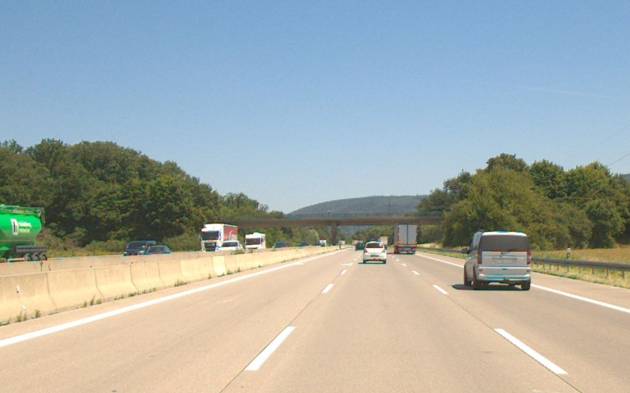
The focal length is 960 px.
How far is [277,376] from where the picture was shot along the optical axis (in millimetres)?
11148

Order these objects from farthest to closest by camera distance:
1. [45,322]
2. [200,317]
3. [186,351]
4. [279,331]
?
1. [200,317]
2. [45,322]
3. [279,331]
4. [186,351]

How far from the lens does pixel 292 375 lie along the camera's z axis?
11268 mm

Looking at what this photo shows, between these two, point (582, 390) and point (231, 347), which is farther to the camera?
point (231, 347)

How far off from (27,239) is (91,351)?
45.1m

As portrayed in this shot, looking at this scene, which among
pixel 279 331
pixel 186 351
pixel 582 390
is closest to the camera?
pixel 582 390

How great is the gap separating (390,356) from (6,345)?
18.9 feet

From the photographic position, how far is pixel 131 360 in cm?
1271

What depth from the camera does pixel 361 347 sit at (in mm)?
14257

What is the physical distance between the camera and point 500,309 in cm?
2235

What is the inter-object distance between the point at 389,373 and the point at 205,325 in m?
7.17

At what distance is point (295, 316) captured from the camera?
1990cm

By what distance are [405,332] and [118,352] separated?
519 centimetres

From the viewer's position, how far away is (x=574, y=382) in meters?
10.4

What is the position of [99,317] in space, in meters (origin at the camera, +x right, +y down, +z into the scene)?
(-4.32, 2.34, 19.77)

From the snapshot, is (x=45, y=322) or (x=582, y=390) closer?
(x=582, y=390)

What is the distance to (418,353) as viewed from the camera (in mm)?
13323

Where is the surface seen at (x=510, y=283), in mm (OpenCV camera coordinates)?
(6246, 2650, 30377)

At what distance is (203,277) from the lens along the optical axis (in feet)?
124

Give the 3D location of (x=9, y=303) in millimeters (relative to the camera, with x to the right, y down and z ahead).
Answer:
(-5649, 1901, 18368)

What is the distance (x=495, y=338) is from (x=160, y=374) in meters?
6.31

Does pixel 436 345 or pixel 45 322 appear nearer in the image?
pixel 436 345

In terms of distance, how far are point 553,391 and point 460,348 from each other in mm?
4281
